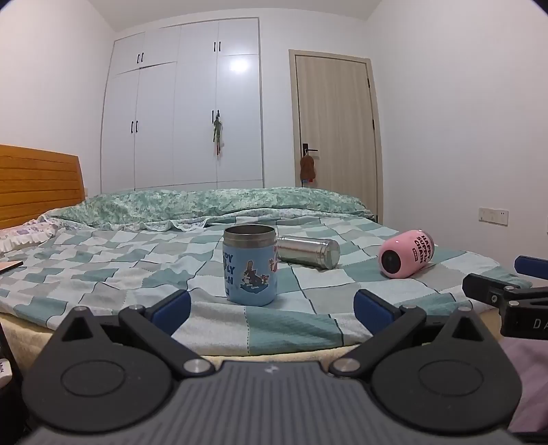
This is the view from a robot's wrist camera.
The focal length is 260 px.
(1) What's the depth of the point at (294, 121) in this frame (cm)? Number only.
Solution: 226.3
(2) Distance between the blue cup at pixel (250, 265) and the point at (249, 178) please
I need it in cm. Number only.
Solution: 203.7
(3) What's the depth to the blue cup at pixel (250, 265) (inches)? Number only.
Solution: 13.2
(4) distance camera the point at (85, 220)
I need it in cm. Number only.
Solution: 108.1
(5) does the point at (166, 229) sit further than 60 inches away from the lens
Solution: No
